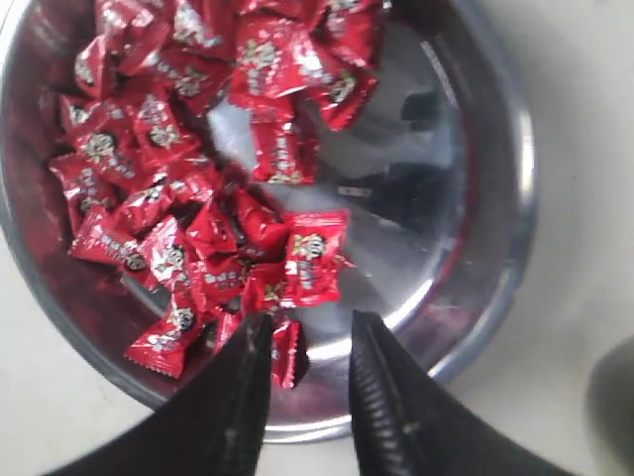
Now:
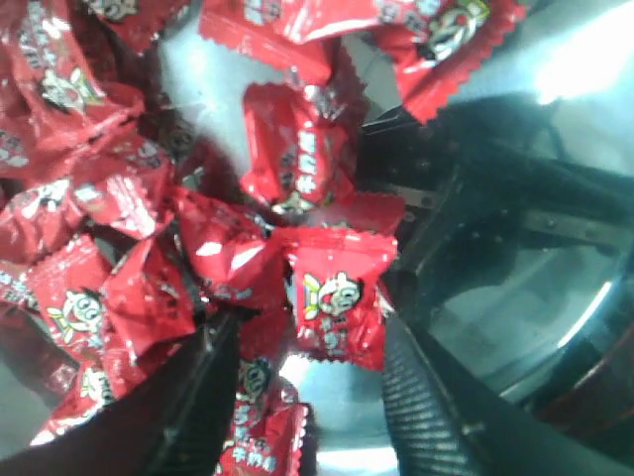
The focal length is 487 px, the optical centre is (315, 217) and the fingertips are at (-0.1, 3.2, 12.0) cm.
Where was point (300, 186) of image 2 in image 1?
[281, 166]
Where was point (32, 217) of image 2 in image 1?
[140, 206]
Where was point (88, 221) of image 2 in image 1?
[175, 203]
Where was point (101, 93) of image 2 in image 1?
[181, 136]
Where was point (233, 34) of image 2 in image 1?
[244, 101]
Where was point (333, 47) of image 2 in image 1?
[293, 102]
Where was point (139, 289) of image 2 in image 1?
[205, 226]
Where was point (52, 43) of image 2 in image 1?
[158, 112]
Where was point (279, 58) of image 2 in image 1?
[267, 110]
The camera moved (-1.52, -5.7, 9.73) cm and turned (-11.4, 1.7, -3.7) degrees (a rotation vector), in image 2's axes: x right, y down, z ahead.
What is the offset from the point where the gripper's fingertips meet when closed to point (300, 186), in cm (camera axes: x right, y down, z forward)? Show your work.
Same point in image 1: (281, 166)
Lens distortion: small
Corrected for the turn = (281, 166) rotated by (11.4, -1.7, 3.7) degrees = (271, 62)
Parallax in y = 62 - 186 = -124 px
Pixels from centre = 62 - 217 = -155 px
Depth = (focal length × move down - pixels from centre × move ahead) / parallax = (487 × (-5.7) - (-155) × 9.73) / (-124) = (-2775.9 - (-1508.15)) / (-124) = -1267.75 / (-124) = 10.2 cm
Right of the camera = (x - centre x) × depth / focal length = (300 - 315) × 10.2 / 487 = -0.3 cm
Down from the camera = (y - centre y) × depth / focal length = (186 - 217) × 10.2 / 487 = -0.6 cm
Offset = (right, down, depth) - fingertips = (-0.3, -0.6, 10.2) - (-0.1, 3.2, 12.0) = (-0.2, -3.8, -1.8) cm
Would closing now pinch that exact spot? no
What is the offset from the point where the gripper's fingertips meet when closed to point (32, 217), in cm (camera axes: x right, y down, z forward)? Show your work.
Same point in image 1: (140, 206)
Lens distortion: small
Corrected for the turn = (140, 206) rotated by (11.4, -1.7, 3.7) degrees = (123, 94)
Parallax in y = 94 - 217 = -123 px
Pixels from centre = 94 - 217 = -123 px
Depth = (focal length × move down - pixels from centre × move ahead) / parallax = (487 × (-5.7) - (-123) × 9.73) / (-123) = (-2775.9 - (-1196.79)) / (-123) = -1579.11 / (-123) = 12.8 cm
Right of the camera = (x - centre x) × depth / focal length = (32 - 315) × 12.8 / 487 = -7.4 cm
Down from the camera = (y - centre y) × depth / focal length = (217 - 217) × 12.8 / 487 = 0.0 cm
Offset = (right, down, depth) - fingertips = (-7.4, 0.0, 12.8) - (-0.1, 3.2, 12.0) = (-7.3, -3.2, 0.8) cm
Would closing now pinch that exact spot? no
